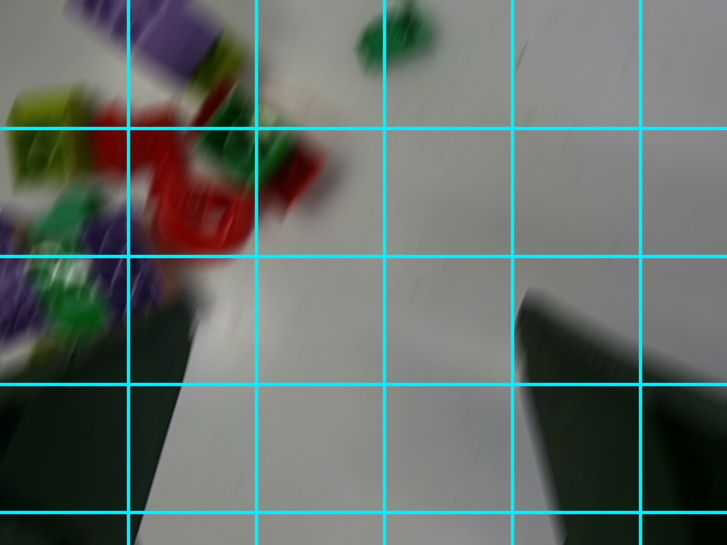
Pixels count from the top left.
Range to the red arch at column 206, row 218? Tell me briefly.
Approximately 28.9 centimetres.
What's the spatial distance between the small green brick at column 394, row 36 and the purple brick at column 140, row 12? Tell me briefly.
Best guess: 11.1 centimetres.
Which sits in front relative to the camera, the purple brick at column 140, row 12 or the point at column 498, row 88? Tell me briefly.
The closer one is the purple brick at column 140, row 12.
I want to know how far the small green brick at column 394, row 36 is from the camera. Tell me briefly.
25.8 centimetres.
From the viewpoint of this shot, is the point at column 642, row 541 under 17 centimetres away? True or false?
true
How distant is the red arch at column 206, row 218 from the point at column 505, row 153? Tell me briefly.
Best guess: 15.3 centimetres.
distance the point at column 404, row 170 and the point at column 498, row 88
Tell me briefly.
roughly 6.0 centimetres
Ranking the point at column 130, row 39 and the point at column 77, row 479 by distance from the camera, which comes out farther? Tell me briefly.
The point at column 130, row 39 is deeper.
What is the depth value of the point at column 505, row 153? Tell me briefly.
It's 27.0 centimetres away.
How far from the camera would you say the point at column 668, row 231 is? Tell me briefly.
About 26.4 centimetres from the camera.
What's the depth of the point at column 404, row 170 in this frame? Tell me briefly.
Estimated at 27.7 centimetres.
